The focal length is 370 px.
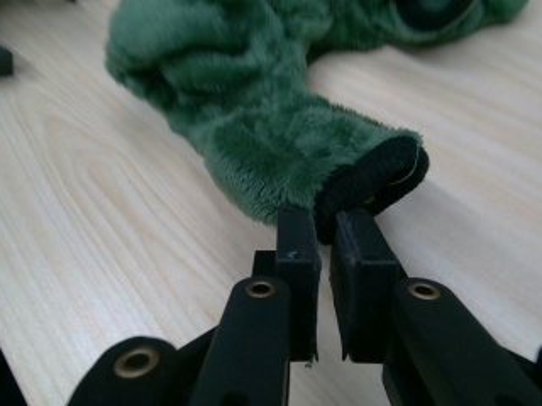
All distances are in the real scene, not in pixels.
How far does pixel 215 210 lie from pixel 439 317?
0.387 ft

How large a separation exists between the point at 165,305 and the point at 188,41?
114 mm

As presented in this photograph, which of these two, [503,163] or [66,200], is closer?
[503,163]

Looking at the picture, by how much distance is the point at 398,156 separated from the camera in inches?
3.92

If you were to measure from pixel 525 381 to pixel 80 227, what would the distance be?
17.4cm

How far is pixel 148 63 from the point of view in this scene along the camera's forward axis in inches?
6.78

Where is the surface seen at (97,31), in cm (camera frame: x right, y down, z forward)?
(-11.8, -11.8, 25.4)

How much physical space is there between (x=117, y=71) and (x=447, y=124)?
6.41 inches

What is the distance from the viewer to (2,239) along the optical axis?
176 millimetres

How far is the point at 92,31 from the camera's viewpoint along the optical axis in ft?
0.837

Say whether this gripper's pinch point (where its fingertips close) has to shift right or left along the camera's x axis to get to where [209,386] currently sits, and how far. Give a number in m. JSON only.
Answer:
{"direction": "left", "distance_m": 0.021}

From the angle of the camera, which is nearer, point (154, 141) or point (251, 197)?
point (251, 197)

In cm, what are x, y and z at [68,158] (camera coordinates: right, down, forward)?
(-10.6, -2.4, 19.6)

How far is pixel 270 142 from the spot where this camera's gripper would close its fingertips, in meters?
0.031

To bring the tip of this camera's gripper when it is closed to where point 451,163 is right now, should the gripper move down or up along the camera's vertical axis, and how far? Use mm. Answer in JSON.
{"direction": "up", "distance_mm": 24}

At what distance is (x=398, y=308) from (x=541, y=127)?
14.8cm

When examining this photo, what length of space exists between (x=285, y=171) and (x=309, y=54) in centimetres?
12.7

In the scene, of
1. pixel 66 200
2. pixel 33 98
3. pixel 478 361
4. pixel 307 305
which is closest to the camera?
pixel 478 361

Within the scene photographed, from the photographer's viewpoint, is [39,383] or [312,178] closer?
[312,178]

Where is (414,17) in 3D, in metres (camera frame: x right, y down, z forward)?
(0.070, -0.091, 0.177)

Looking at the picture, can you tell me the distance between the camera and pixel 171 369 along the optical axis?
55mm

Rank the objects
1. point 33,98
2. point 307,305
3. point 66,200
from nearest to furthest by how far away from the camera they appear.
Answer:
point 307,305 → point 66,200 → point 33,98

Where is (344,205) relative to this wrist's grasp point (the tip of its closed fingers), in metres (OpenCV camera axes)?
(0.007, -0.006, -0.016)

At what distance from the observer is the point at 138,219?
6.67 inches

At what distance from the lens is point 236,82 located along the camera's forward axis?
0.169 metres

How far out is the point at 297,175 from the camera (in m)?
0.100

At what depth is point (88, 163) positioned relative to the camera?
0.192m
